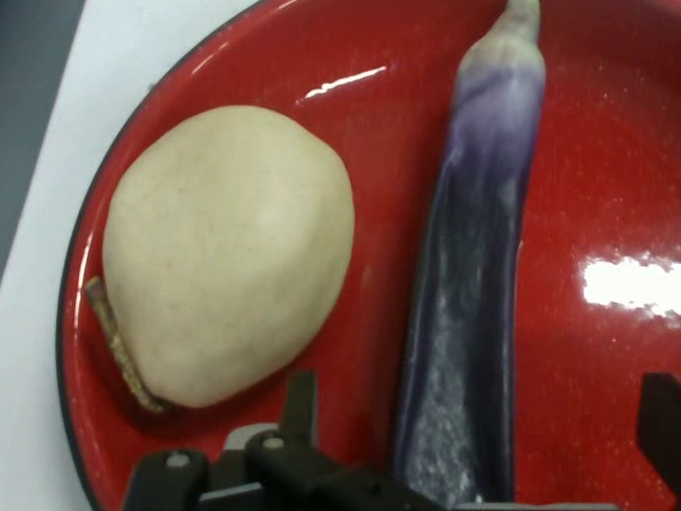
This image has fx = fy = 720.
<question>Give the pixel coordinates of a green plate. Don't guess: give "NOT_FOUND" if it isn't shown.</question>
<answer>NOT_FOUND</answer>
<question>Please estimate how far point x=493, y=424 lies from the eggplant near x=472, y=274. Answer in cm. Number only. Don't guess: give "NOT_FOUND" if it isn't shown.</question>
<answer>4.3</answer>
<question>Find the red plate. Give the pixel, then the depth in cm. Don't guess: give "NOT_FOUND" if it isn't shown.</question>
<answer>x=640, y=155, 25.2 cm</answer>
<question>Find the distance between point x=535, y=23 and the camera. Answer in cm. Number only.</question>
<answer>24.9</answer>
